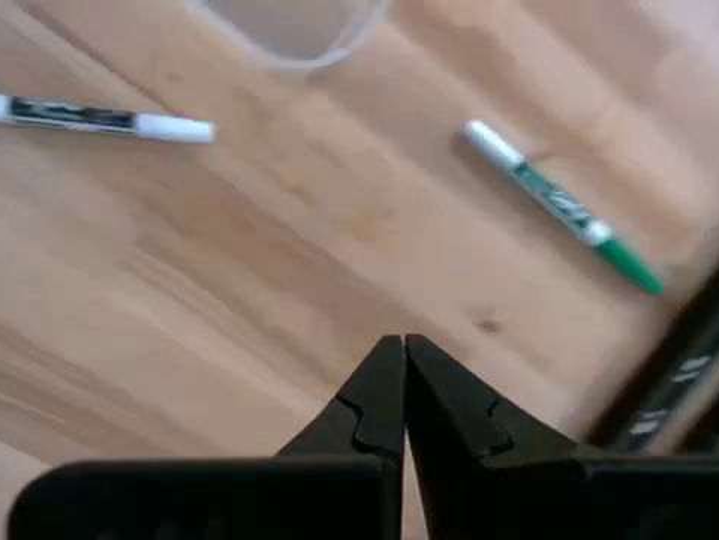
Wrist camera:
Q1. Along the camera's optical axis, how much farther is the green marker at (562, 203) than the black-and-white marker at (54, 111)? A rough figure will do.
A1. 2 in.

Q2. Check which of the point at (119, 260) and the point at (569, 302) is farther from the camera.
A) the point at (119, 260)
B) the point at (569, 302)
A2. B) the point at (569, 302)

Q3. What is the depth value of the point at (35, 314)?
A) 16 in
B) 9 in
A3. B) 9 in

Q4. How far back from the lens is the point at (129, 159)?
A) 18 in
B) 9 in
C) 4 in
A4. B) 9 in

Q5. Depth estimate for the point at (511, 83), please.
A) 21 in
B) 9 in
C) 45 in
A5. B) 9 in

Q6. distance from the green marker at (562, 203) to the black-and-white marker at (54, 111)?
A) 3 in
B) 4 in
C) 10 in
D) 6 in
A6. C) 10 in

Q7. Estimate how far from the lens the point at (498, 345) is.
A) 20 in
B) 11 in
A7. B) 11 in

